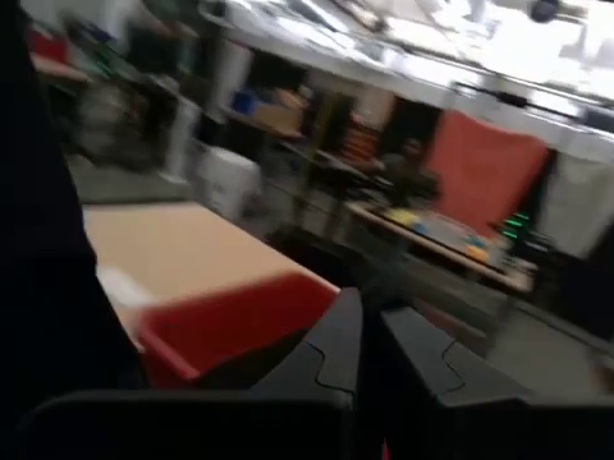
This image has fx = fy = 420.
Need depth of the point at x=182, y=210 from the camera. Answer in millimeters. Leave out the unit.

1665

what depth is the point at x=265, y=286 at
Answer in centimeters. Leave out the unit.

83.2

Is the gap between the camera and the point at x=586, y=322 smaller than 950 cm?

yes

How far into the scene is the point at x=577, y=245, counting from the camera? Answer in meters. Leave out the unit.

4.209

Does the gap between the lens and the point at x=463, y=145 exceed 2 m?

yes

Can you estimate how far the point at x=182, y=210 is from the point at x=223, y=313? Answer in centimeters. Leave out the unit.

101.6

